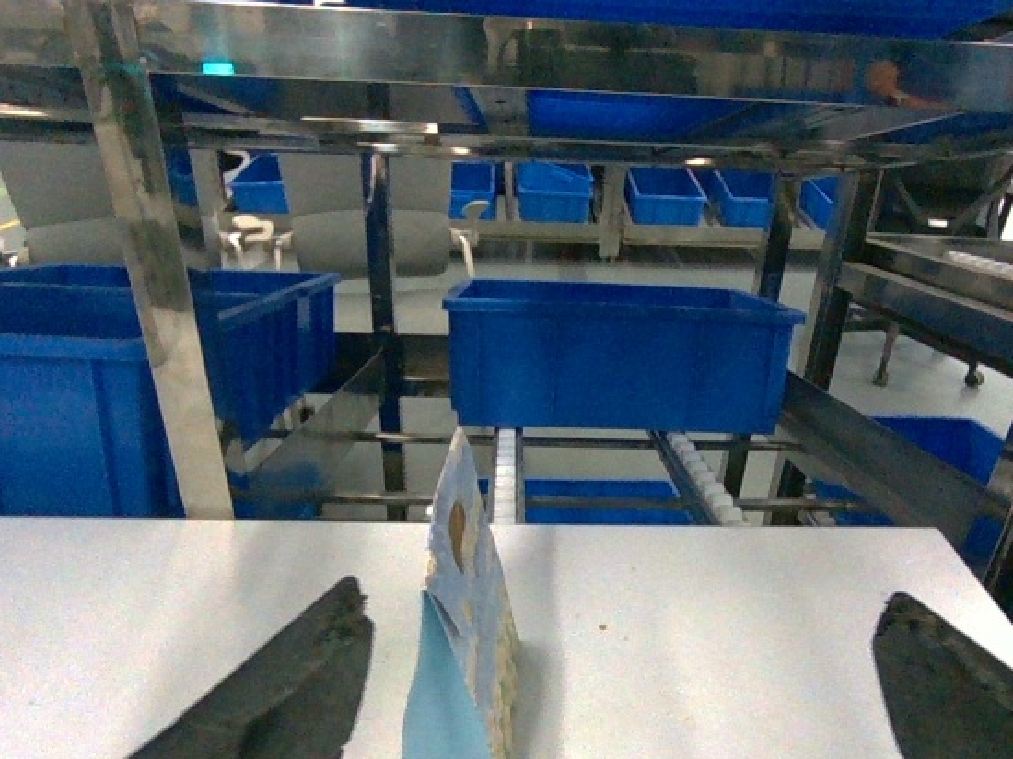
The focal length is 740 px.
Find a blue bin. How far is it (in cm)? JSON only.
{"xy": [547, 354], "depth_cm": 94.7}
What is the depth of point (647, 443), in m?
1.07
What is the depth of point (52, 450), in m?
0.61
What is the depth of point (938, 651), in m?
0.09
